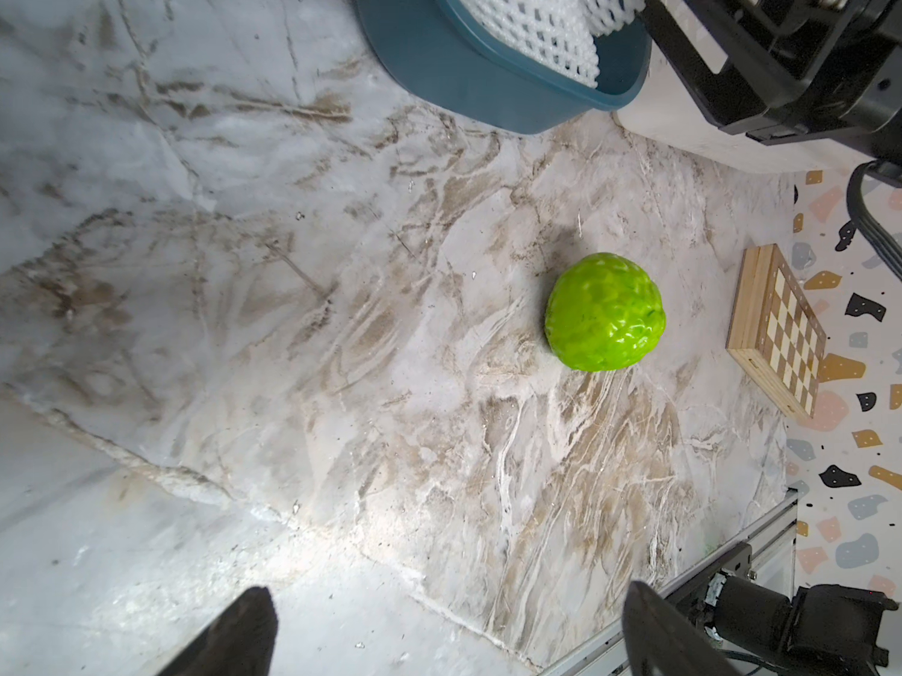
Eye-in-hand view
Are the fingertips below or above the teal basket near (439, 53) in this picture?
In the picture, the fingertips are below the teal basket near (439, 53).
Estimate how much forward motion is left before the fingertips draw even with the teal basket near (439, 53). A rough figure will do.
The teal basket near (439, 53) is 0.16 m ahead.
